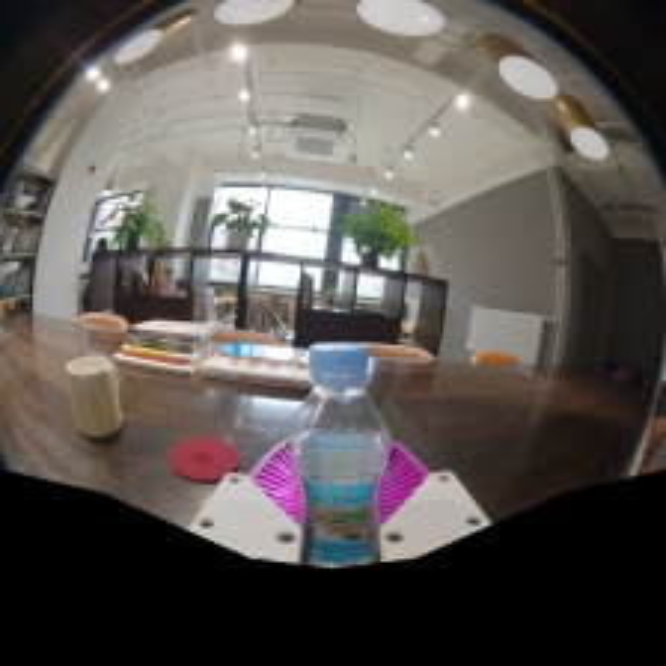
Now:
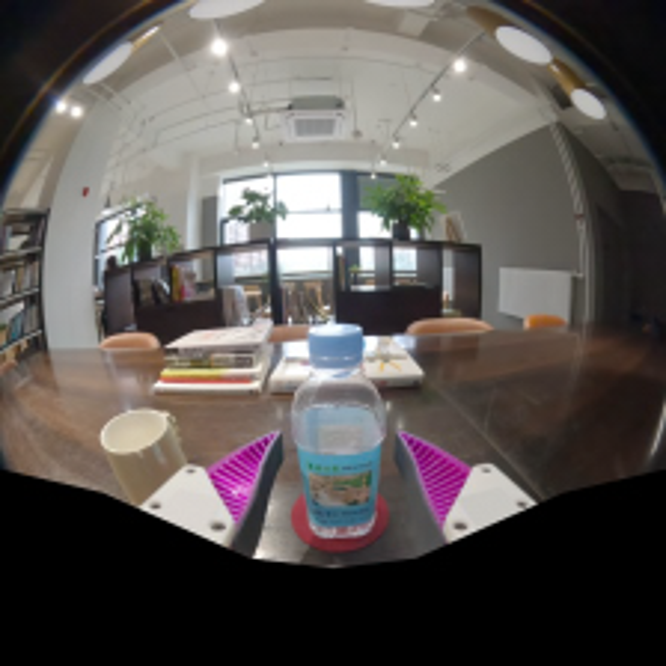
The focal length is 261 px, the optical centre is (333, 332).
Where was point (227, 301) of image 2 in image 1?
[198, 302]
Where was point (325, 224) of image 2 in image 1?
[309, 243]
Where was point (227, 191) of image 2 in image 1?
[222, 195]
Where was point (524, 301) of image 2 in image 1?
[493, 341]
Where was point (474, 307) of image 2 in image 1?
[432, 340]
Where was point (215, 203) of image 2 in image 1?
[209, 205]
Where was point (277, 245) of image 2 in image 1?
[251, 256]
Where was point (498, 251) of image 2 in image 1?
[472, 289]
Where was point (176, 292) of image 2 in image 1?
[154, 285]
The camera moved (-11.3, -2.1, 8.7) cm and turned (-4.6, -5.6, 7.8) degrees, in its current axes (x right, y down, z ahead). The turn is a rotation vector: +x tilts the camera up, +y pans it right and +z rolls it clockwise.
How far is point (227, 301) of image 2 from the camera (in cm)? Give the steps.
Same point in image 1: (198, 302)
Lens distortion: too large to triangulate
Depth by eye ≈ 164.0 cm
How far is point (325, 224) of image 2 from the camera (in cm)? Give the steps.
Same point in image 1: (309, 243)
Lens distortion: too large to triangulate
Depth by eye ≈ 616.1 cm
